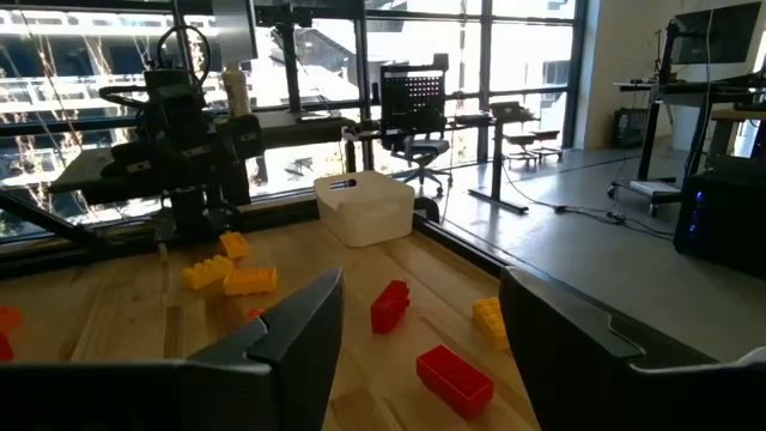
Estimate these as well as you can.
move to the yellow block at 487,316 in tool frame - 0.094 meters right, 0.192 meters down and 0.257 meters forward
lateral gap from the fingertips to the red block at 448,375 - 0.039 meters right
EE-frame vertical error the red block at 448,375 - 0.191 meters down
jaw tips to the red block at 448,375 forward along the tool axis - 0.170 meters
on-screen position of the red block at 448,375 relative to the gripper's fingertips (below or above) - below
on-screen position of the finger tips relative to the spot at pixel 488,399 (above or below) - above
